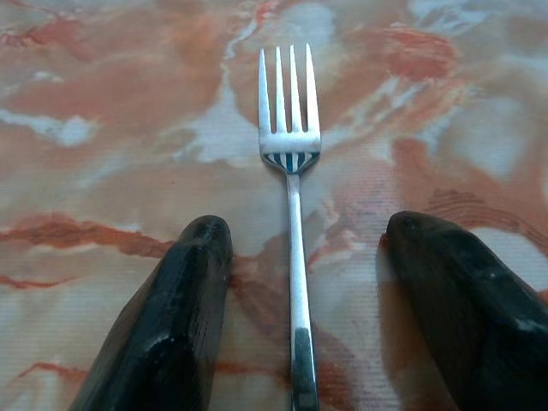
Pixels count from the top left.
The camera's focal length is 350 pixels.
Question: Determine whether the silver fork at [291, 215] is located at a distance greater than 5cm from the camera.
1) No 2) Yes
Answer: 2)

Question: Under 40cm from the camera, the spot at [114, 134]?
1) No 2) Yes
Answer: 2)

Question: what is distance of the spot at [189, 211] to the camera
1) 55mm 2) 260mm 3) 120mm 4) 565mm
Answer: 3)

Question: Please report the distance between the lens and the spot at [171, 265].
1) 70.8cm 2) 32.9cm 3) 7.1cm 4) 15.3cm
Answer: 3)

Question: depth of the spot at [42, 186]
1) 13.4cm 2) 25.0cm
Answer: 1)

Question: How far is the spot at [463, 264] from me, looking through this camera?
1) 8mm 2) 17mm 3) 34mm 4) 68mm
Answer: 4)

